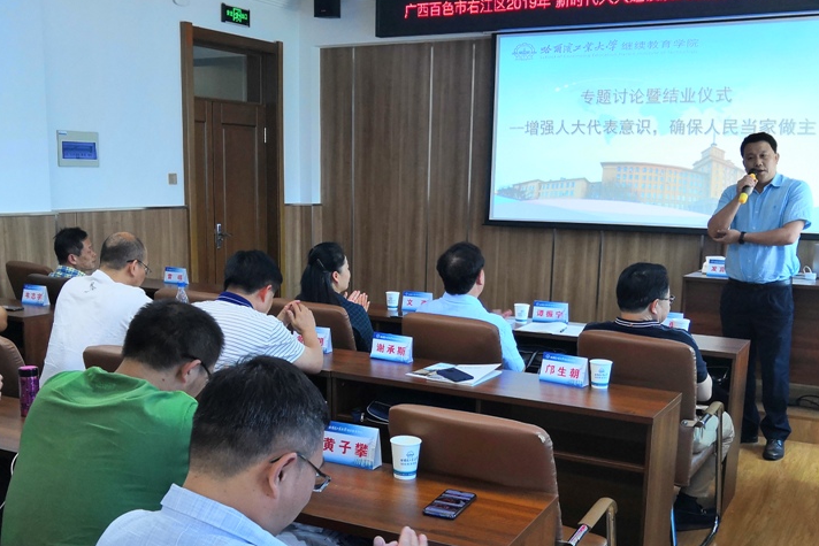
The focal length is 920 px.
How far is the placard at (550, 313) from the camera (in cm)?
465.3
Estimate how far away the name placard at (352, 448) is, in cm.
237.3
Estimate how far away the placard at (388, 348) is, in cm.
366.9
